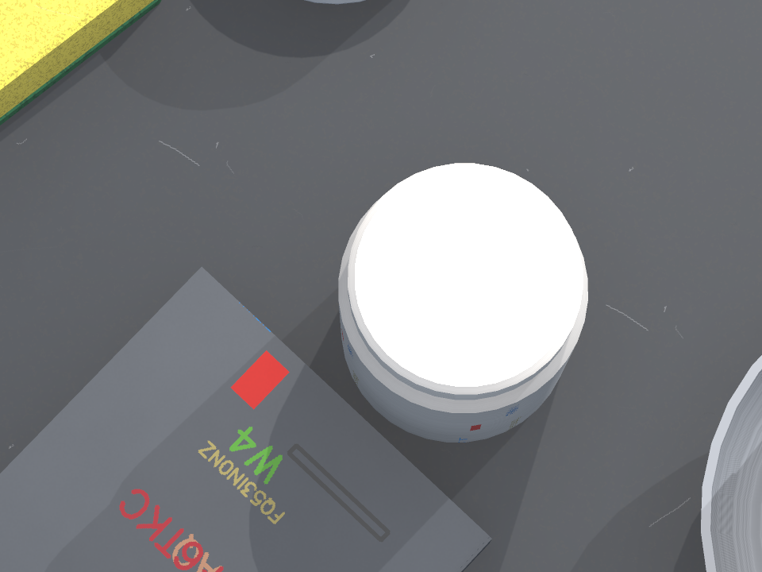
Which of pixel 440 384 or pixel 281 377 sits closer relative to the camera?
pixel 440 384

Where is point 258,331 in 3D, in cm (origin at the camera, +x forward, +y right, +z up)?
(79.0, -4.0, -1.5)

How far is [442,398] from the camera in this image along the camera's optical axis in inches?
28.51

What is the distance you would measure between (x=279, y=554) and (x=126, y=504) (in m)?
0.051

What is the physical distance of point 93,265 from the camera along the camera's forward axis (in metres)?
0.812

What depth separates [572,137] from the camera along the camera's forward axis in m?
0.820

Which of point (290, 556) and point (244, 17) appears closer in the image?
point (290, 556)

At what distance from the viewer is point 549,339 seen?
2.332ft

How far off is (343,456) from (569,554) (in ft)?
0.266

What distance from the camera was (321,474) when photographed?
781 mm

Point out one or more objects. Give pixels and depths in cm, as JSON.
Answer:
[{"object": "jar", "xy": [460, 302], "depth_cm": 71.3}]

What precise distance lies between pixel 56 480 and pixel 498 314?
16.3cm

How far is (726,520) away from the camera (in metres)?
0.769

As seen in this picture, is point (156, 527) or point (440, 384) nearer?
point (440, 384)

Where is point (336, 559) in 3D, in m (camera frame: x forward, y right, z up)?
(0.776, -0.014, -0.087)

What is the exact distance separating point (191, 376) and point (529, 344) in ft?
0.426

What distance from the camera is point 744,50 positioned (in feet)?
2.711

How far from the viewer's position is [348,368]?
31.43 inches
